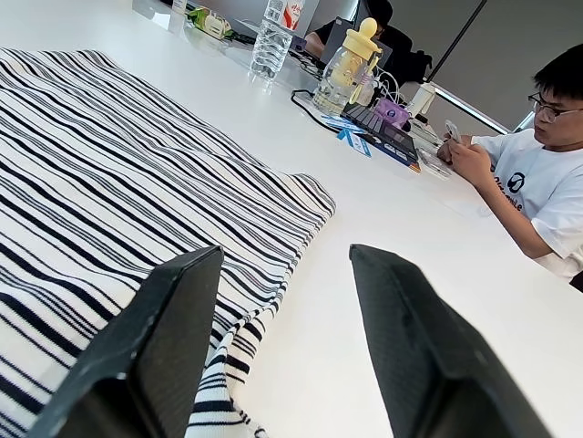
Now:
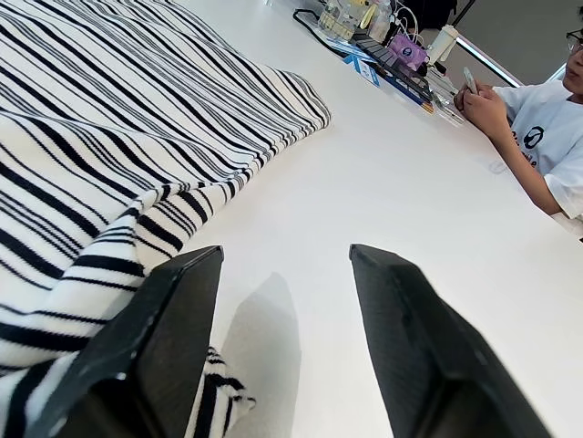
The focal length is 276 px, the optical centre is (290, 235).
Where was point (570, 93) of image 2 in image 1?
[543, 144]
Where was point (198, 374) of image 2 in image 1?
on the gripper
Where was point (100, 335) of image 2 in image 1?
on the gripper
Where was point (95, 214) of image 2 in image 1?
hidden
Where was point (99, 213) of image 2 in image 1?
hidden
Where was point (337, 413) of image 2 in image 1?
out of view
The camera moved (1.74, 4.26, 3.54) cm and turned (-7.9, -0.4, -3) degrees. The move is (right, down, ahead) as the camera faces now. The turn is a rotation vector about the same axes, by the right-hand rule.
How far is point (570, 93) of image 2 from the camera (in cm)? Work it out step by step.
Match in image 1: (543, 144)
Lens distortion: too large to triangulate
Estimated depth ≈ 77.6 cm
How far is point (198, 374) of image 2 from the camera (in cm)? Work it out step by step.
Match in image 1: it moves with the camera, so can't triangulate
Estimated depth ≈ 7.6 cm
